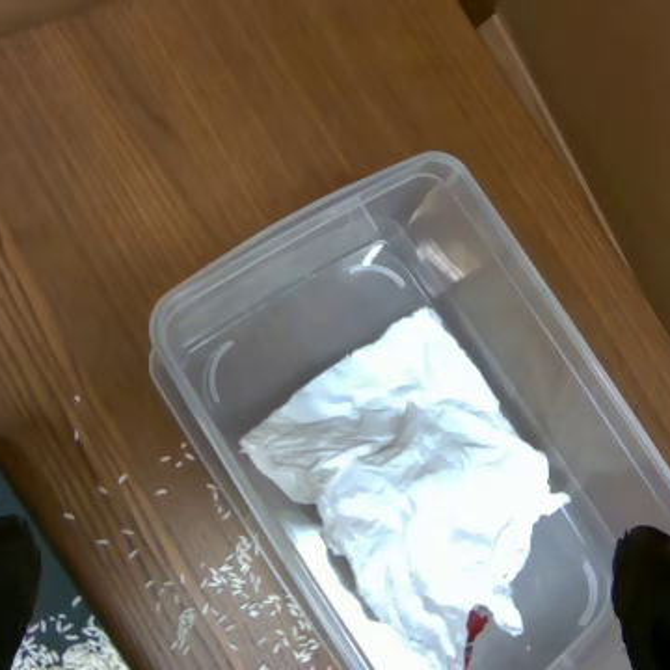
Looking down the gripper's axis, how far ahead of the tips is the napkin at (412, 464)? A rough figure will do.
20 cm.
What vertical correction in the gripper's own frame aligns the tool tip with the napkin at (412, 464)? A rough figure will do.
Down 14 cm.
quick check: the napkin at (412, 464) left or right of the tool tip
Right.
